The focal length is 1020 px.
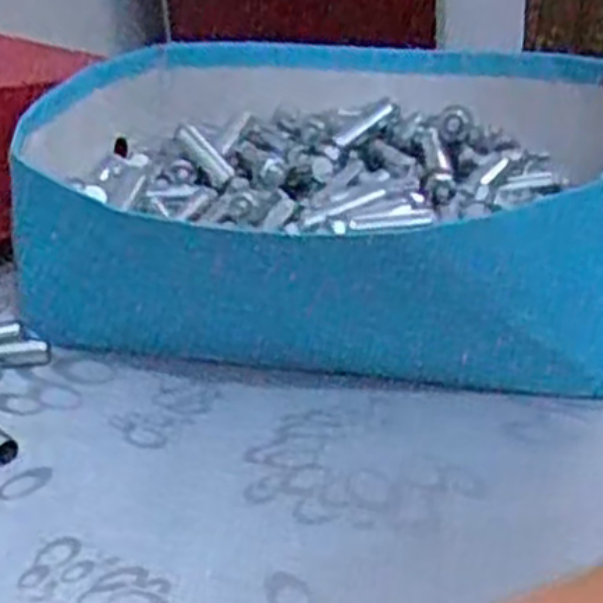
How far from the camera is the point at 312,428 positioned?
0.430 m

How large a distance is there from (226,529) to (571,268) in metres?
0.183

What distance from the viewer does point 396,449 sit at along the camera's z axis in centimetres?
41.3

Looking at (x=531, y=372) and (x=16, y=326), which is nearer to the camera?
(x=531, y=372)

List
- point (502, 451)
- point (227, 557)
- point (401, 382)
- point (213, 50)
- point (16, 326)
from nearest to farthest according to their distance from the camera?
1. point (227, 557)
2. point (502, 451)
3. point (401, 382)
4. point (16, 326)
5. point (213, 50)

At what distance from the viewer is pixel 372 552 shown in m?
0.360

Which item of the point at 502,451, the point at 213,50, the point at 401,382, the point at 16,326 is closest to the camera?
the point at 502,451

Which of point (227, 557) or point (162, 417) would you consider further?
point (162, 417)

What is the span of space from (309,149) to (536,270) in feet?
0.480

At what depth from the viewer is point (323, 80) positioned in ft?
1.993

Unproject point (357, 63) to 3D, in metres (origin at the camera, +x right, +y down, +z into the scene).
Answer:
(0.034, -0.142, 0.622)

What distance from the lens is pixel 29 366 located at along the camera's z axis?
483mm

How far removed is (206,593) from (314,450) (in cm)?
8.7

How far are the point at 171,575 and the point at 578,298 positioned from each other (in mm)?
210

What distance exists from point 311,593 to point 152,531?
69 mm

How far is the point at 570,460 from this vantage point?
39.9 centimetres

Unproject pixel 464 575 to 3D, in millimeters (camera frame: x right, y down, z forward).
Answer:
(56, 94, 344)

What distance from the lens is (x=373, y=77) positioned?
0.609 metres

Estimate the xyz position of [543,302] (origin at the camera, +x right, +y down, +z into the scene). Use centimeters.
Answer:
(10.5, 0.1, 43.9)

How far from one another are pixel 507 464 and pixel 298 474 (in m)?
0.083

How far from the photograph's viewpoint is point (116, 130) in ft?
1.964

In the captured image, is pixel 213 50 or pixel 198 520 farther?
pixel 213 50

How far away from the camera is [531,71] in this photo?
1.887ft
